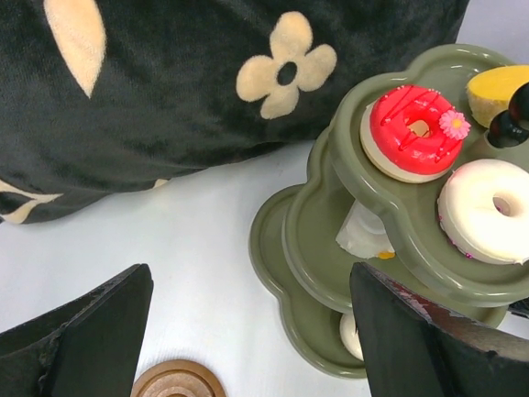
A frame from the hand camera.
Q: Approaching the red donut seen at x=415, y=127 to sweep it apart from the white donut seen at x=496, y=211: come at it from the left or right, in camera terms?
A: right
Q: Suppose a toy car drives from the yellow cake straight to the photo's right side. Does it have to cross the middle of the photo?
A: no
Q: If a robot sorting these two by position mixed up its rule and ordered them right-to-left instead of left-to-right, which comes first, the yellow cake or the red donut seen at x=415, y=127?
A: the yellow cake
Q: Should a hand pushing the white donut seen at x=496, y=211 toward the gripper rest on its right side, camera's view?
A: yes
